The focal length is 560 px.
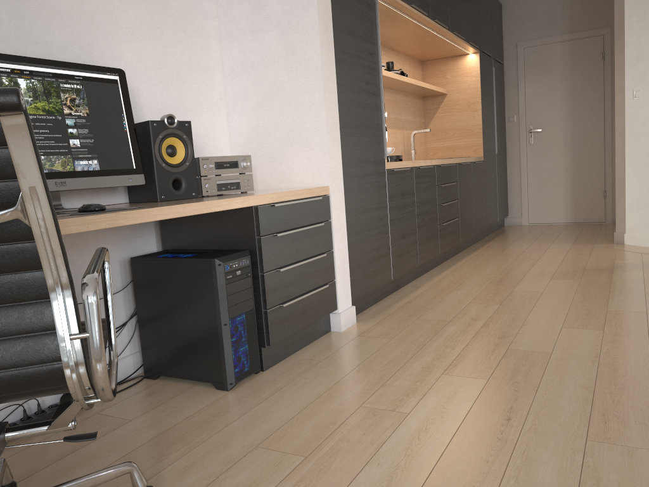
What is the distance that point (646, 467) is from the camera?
147 centimetres

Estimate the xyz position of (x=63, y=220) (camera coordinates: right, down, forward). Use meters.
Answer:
(-0.70, -0.06, 1.50)

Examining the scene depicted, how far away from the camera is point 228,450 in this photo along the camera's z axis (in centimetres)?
172

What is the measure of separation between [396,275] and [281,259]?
4.43 feet

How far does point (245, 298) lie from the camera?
2258 mm

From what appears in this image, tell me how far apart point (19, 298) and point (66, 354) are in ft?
0.43

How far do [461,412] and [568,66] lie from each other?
5.62 meters

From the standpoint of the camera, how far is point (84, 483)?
1318 mm

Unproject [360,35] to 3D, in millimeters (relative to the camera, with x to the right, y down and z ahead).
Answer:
(200, -1158, 3135)

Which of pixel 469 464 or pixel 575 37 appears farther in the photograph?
pixel 575 37

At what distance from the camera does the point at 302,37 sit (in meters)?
2.76

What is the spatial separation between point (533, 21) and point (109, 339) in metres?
6.47

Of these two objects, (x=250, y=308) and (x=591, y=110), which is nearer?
(x=250, y=308)

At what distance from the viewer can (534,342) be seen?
2.51 meters

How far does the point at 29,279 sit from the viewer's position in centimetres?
103

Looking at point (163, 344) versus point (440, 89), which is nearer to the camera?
point (163, 344)

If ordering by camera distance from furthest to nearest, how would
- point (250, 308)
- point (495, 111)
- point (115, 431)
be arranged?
point (495, 111)
point (250, 308)
point (115, 431)

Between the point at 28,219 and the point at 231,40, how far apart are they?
7.33 ft

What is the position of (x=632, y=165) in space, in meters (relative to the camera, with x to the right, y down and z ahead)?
(2.64, -0.67, 4.82)

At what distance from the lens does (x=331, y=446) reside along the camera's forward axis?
5.57 ft

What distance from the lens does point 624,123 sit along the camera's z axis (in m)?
4.76

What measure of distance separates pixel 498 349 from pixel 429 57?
3.98 meters

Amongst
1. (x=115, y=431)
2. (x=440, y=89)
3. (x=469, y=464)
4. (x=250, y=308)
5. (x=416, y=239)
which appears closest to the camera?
(x=469, y=464)
